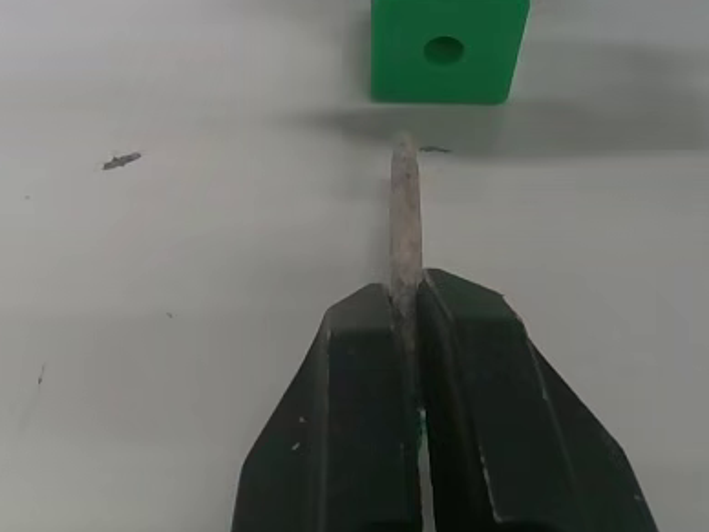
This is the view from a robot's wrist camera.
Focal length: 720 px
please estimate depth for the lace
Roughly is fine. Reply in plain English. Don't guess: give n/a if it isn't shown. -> n/a
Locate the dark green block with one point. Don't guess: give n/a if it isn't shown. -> 448,39
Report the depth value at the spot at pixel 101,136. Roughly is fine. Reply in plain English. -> Close to 14 centimeters.
